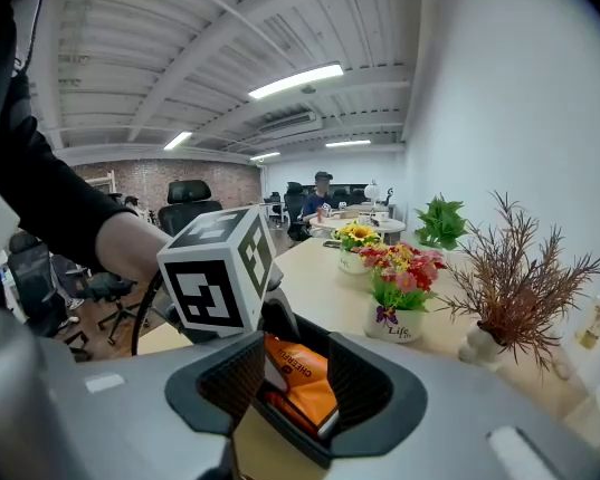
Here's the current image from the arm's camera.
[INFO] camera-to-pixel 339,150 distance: 4.70 m
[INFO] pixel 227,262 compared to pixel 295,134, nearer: pixel 227,262
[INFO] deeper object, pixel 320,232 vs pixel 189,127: pixel 189,127
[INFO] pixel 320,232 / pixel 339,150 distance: 3.78 m
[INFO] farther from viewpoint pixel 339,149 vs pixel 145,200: pixel 339,149
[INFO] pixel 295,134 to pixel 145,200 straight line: 4.29 m
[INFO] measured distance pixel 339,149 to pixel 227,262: 5.50 m
